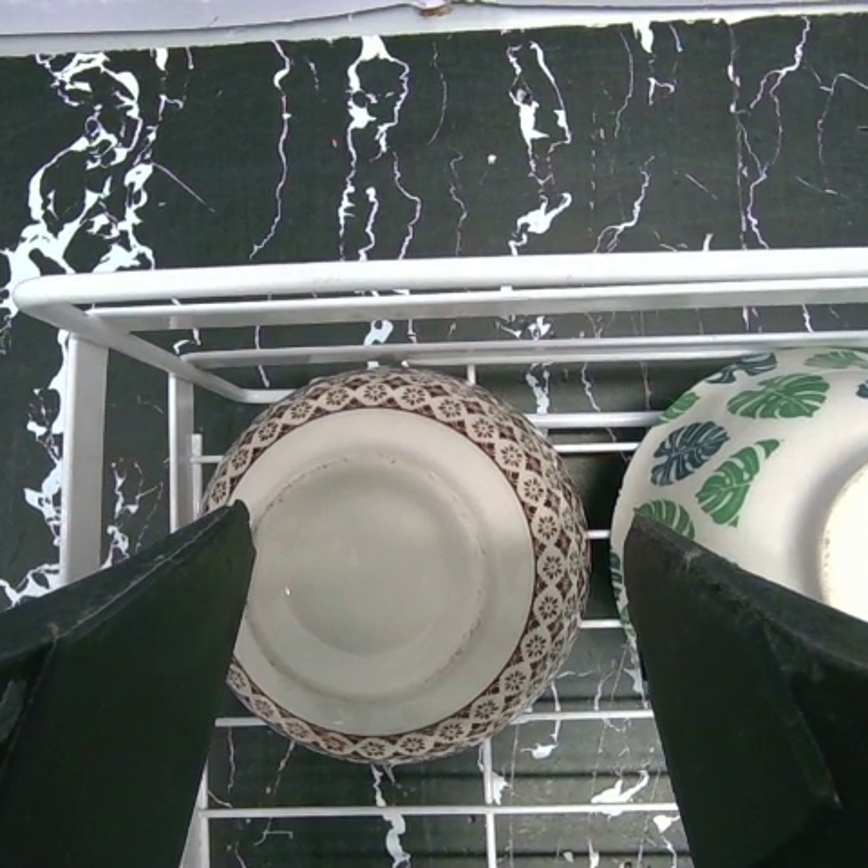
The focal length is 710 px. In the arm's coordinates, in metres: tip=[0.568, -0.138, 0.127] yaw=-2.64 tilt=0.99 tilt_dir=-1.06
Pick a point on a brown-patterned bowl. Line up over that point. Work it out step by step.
Brown-patterned bowl: at (422, 579)
Going straight down, the gripper lands at: (434, 528)
Offset right in the picture ≈ -0.002 m
Offset up in the picture ≈ -0.010 m
Picture right, in the arm's axes = (cos(yaw), sin(yaw)) = (cos(-2.64), sin(-2.64)) = (-0.877, -0.481)
Picture up, in the arm's axes = (-sin(yaw), cos(yaw)) = (0.481, -0.877)
Move = offset right × picture right + offset up × picture up = -0.002 × (-0.877, -0.481) + (-0.010) × (0.481, -0.877) = (-0.003, 0.010) m
Goal = tip + move = (0.568, -0.138) + (-0.003, 0.010) = (0.565, -0.128) m
Distance to move = √((-0.003)² + 0.010²) = 0.010 m
Lined up already (within 0.02 m)? 0.010 < 0.02, so yes
